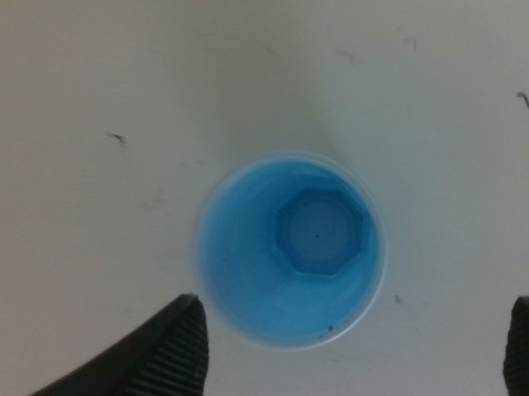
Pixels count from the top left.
With the gripper as reference, the cup sits to the left.
The remaining forward travel before the fingers are even with the cup is 137 mm.
